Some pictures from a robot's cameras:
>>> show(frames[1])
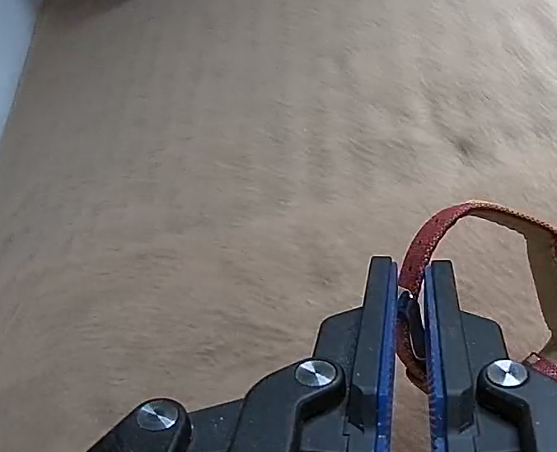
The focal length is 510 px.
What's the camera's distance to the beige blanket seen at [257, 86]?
Its depth is about 29.2cm.
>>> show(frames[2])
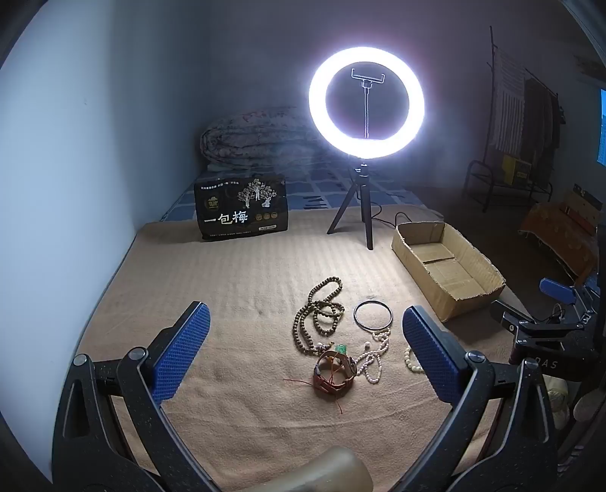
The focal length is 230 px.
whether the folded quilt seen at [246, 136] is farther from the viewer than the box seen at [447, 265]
yes
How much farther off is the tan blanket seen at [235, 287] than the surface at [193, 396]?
19.9cm behind.
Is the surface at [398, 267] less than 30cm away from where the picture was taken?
no
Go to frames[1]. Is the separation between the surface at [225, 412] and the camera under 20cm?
yes
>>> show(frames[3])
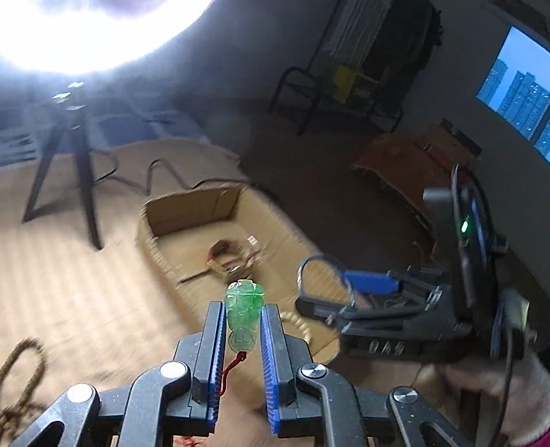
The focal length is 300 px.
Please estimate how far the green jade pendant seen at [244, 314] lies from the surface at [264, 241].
About 31.9cm, straight-line.
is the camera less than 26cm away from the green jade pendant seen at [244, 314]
yes
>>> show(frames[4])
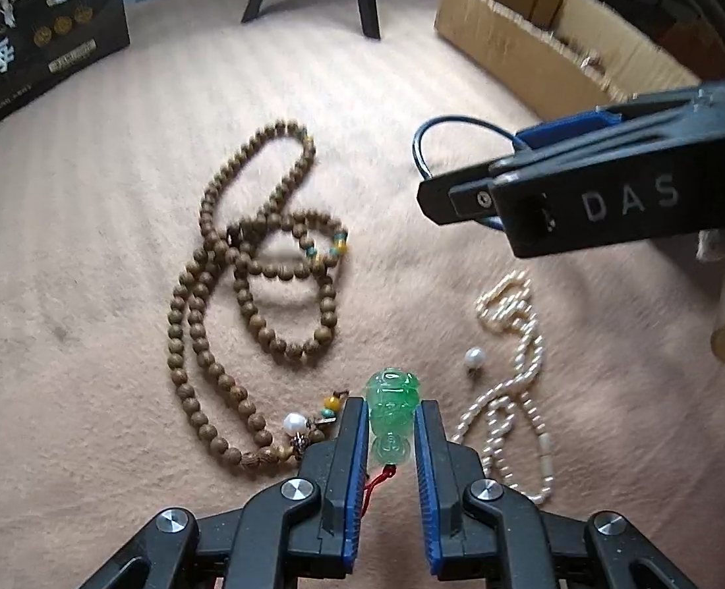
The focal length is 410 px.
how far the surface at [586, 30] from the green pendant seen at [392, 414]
About 42.2cm apart.
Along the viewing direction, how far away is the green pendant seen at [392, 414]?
11.7cm from the camera.
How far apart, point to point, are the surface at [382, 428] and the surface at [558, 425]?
9.0cm
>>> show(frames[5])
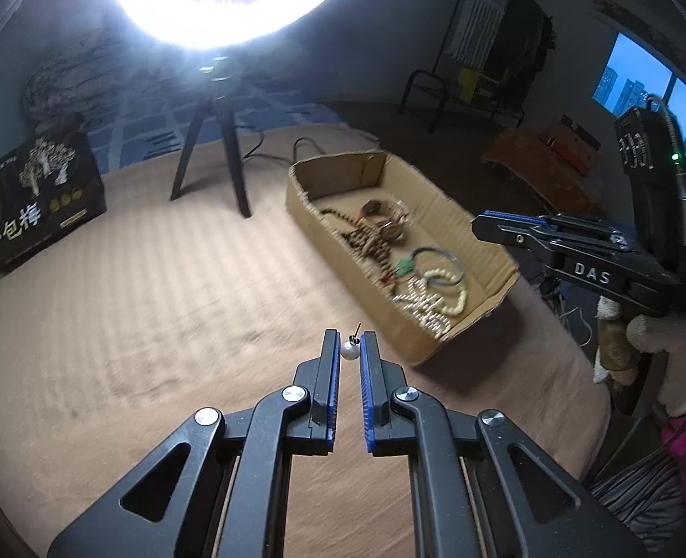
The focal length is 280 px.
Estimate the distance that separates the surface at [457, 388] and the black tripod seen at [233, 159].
Around 35.9cm.
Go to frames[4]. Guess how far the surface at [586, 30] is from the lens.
It's 30.5cm away.
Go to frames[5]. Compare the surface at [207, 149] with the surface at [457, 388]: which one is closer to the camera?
The surface at [457, 388] sits closer.
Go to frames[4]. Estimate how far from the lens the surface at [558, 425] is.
Maybe 15.5cm.
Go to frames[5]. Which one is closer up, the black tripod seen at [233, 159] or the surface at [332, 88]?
The closer one is the black tripod seen at [233, 159].
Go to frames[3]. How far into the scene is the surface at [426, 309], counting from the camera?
About 17.8cm from the camera.
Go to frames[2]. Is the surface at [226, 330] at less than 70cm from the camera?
yes
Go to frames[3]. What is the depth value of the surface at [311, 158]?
Estimated at 166.4cm.
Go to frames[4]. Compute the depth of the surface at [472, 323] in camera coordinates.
Roughly 17.4cm from the viewpoint.
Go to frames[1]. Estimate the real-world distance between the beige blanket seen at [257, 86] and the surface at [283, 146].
5.3cm
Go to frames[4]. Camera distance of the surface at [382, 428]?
The surface at [382, 428] sits about 11.6cm away.
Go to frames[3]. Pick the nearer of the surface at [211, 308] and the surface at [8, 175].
The closer one is the surface at [211, 308].
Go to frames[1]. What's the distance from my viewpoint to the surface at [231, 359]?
It's roughly 22.8cm from the lens.
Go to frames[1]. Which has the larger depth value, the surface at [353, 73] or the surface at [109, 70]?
The surface at [109, 70].
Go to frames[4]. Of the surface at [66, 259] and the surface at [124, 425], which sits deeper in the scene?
That would be the surface at [66, 259].
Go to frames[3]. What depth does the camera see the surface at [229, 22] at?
147.3cm.
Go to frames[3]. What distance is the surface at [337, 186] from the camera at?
Approximately 152.4cm.
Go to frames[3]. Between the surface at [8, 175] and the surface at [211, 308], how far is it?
It comes to 46.9cm.
